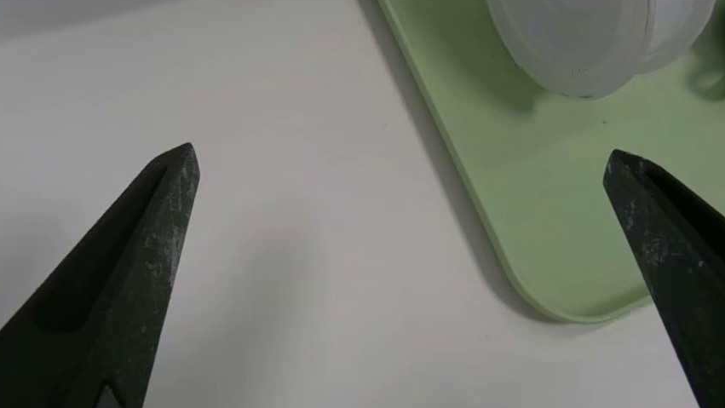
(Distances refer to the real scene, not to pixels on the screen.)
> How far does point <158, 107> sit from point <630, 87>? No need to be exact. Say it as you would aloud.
twenty-four centimetres
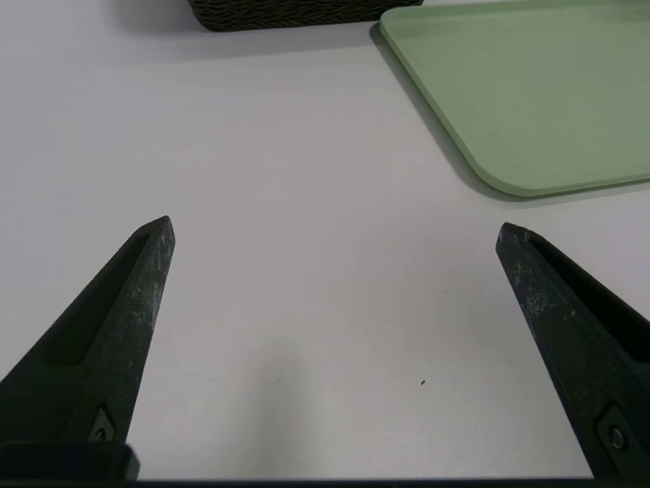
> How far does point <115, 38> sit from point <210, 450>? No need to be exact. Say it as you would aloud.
thirty-nine centimetres
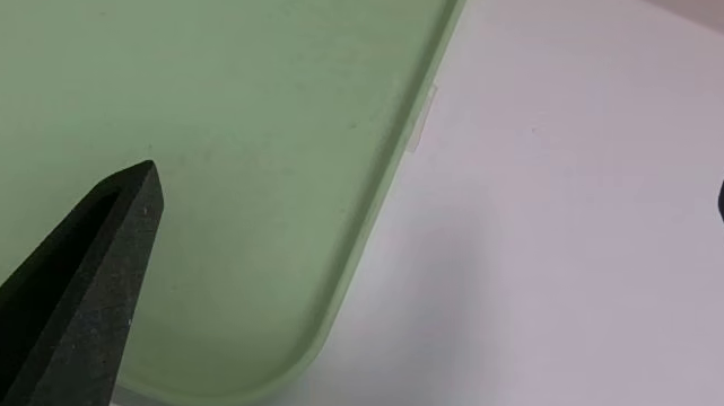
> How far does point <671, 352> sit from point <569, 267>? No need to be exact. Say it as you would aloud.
four centimetres
